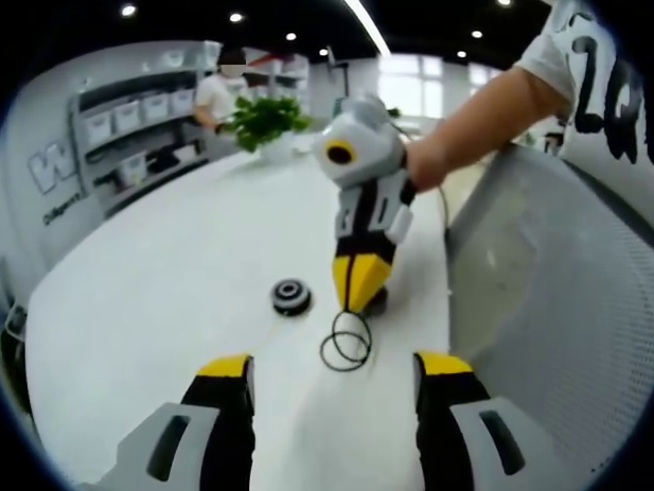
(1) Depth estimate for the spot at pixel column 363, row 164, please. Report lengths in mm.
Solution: 192 mm
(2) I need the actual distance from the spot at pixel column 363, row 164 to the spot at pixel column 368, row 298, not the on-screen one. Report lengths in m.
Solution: 0.116 m
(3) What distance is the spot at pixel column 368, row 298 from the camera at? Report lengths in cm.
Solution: 17.6 cm
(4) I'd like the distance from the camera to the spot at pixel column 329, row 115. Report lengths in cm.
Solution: 413.6 cm
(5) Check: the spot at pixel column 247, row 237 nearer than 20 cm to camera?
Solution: Nope
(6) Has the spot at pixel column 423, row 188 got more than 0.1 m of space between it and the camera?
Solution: Yep
